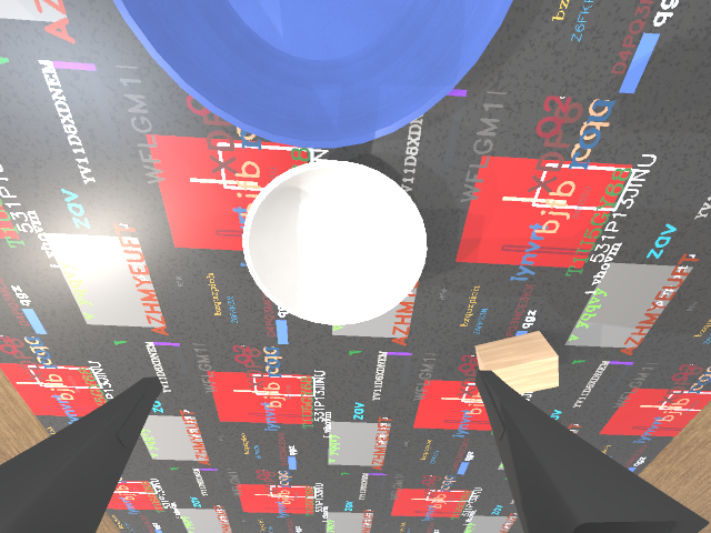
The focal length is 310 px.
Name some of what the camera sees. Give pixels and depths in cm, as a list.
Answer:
- bowl [334,242]: 18.5 cm
- block [521,362]: 20.9 cm

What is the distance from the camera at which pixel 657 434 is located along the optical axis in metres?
0.290

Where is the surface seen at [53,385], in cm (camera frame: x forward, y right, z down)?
(25.4, -24.7, 9.8)

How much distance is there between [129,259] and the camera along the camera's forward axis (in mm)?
195

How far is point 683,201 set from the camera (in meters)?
0.177

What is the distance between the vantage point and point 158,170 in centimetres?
16.7

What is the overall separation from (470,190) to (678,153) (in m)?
0.108

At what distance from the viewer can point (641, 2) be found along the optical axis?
133 mm

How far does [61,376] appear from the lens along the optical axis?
0.815 ft

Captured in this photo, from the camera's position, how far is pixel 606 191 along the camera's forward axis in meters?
0.174

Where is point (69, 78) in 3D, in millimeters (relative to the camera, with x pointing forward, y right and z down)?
(146, -135, -89)

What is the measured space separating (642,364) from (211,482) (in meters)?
0.418

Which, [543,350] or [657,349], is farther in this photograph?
[657,349]

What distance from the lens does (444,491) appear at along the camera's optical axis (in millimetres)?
342

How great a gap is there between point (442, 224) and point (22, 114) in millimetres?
224

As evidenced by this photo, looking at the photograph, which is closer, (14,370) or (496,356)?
(496,356)

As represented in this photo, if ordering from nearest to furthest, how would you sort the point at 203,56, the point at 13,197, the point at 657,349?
the point at 203,56, the point at 13,197, the point at 657,349

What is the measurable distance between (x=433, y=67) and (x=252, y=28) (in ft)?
0.260
